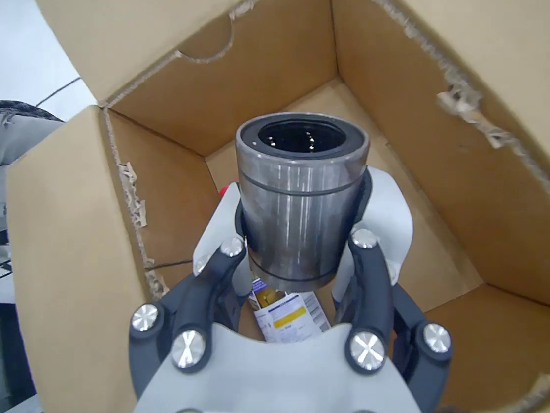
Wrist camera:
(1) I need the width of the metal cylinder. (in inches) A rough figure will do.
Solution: 2 inches
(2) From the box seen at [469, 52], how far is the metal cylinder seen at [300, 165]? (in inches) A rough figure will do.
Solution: 5 inches
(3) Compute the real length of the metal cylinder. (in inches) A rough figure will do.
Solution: 3 inches
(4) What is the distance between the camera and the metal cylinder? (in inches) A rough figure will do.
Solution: 3 inches
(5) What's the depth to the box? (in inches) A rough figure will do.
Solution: 5 inches
